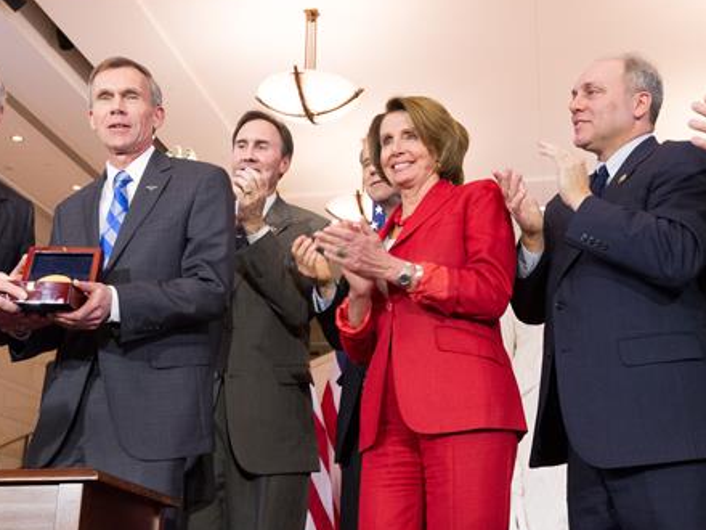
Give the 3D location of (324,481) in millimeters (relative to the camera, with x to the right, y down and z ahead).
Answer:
(-125, 965, 4381)

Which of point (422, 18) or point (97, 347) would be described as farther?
point (422, 18)

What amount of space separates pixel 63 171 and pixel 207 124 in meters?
1.84

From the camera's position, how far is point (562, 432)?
2.20m

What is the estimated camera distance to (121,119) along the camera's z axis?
2.34 m

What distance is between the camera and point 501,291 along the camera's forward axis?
2183 mm

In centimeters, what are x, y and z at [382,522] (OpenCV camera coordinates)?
(7, 56, 214)

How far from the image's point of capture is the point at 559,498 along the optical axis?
815 cm

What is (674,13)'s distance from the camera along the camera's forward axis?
250 inches

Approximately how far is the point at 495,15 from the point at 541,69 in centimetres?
86

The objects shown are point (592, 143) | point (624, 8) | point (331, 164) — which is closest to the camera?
point (592, 143)

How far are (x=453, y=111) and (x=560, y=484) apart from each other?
3200 mm

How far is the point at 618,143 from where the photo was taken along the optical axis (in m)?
2.31

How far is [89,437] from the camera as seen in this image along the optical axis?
6.64 ft

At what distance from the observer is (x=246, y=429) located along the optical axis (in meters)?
2.52

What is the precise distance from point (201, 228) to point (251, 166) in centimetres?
78

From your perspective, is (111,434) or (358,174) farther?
(358,174)

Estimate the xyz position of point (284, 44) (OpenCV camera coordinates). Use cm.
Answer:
(-48, -155, 686)

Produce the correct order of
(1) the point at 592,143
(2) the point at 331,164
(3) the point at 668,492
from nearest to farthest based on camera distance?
(3) the point at 668,492, (1) the point at 592,143, (2) the point at 331,164

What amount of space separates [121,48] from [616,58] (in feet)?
17.1

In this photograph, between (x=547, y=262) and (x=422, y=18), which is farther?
(x=422, y=18)

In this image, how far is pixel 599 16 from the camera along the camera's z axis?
21.0 ft

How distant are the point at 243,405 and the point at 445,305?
2.28 ft
